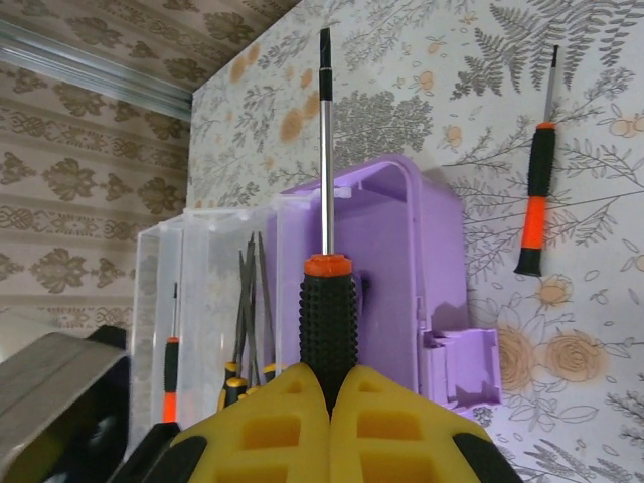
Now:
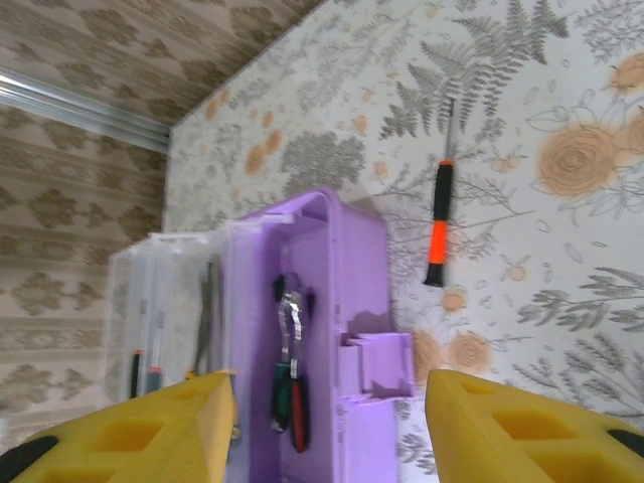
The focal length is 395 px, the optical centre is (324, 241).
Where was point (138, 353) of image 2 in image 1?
[173, 341]
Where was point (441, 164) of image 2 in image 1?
[538, 127]
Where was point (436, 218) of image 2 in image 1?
[531, 194]
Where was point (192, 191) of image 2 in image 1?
[218, 161]
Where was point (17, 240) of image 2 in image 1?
[34, 214]
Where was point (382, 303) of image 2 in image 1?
[461, 293]
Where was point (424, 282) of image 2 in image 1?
[514, 269]
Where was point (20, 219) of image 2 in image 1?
[36, 191]
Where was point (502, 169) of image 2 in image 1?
[626, 133]
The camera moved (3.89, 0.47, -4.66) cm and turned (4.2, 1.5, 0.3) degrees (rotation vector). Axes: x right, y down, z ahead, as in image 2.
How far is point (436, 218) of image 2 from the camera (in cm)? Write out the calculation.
In image 1: (531, 194)
Lens distortion: small
With the camera's turn undone = (531, 194) rotated by (-4.2, -1.5, -0.3) degrees = (517, 223)
Parallax in x = 517 − 436 = 81 px
Pixels from centre = 517 − 324 = 193 px
Depth = (focal length × move right − pixels from centre × move ahead) ÷ parallax = (395 × 3.89 − 193 × (-4.66)) ÷ 81 = (1536.55 − (-899.38)) ÷ 81 = 2435.93 ÷ 81 = 30.1 cm
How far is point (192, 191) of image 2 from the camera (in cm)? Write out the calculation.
In image 1: (218, 161)
Lens distortion: small
With the camera's turn undone = (218, 161) rotated by (-4.2, -1.5, -0.3) degrees = (208, 191)
Parallax in x = 208 − 192 = 16 px
Pixels from centre = 208 − 324 = -116 px
Depth = (focal length × move right − pixels from centre × move ahead) ÷ parallax = (395 × 3.89 − (-116) × (-4.66)) ÷ 16 = (1536.55 − 540.56) ÷ 16 = 995.99 ÷ 16 = 62.2 cm
